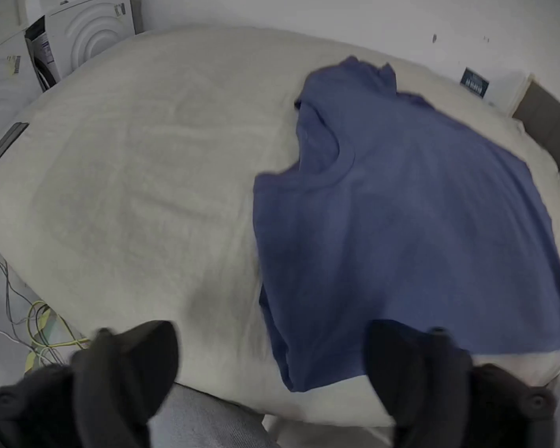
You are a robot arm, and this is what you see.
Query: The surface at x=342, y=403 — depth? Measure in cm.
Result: About 13.0 cm
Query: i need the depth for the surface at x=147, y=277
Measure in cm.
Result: About 15.5 cm
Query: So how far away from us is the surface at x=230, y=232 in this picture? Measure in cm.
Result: About 18.4 cm
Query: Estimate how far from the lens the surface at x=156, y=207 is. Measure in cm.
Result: About 18.9 cm
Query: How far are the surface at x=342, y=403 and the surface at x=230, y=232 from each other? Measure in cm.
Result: About 16.6 cm
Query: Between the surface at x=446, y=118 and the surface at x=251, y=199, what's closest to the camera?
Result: The surface at x=251, y=199
